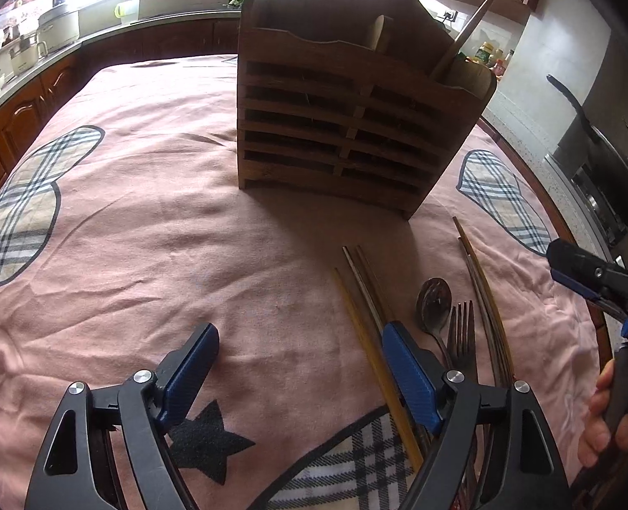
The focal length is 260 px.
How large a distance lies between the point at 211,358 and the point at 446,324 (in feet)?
0.47

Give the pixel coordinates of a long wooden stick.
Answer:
(465,37)

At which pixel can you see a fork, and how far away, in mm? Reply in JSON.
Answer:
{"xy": [461, 337], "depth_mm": 148}

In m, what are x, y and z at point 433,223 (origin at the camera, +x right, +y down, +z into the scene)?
(0.106, -0.028, 0.210)

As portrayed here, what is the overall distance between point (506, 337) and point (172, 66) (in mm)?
585

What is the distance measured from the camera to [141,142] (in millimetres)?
185

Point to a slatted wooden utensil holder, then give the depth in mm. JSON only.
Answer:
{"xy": [344, 120], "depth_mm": 136}

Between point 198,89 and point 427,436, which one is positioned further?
point 198,89

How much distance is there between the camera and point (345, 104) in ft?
0.42

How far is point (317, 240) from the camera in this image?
169mm

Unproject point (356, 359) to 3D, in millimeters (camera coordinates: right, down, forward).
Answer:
(24, 57, 131)

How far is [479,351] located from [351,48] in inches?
8.15

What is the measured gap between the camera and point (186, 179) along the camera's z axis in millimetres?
172

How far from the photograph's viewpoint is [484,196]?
264 mm

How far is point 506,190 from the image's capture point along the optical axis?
0.29 m

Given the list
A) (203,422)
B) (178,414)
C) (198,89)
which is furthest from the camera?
(198,89)

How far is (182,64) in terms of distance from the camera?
0.32 meters

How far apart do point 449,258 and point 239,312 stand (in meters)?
0.16

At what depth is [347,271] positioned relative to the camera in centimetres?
16.1

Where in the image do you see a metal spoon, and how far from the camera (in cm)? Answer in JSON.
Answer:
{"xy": [434, 306], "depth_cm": 15.0}

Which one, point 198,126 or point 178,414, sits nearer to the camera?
point 178,414

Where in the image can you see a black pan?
(603, 149)
